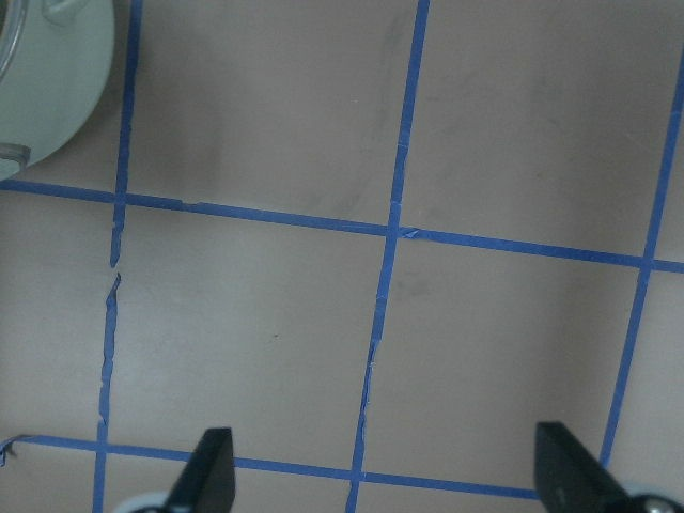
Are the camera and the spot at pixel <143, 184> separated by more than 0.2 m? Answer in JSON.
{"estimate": true}

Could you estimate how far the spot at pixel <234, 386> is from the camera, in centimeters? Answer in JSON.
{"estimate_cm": 46.7}

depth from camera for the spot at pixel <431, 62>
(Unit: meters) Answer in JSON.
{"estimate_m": 0.427}

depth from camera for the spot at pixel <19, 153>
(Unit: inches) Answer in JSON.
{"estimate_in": 14.2}

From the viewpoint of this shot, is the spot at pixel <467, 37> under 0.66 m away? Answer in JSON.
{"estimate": true}

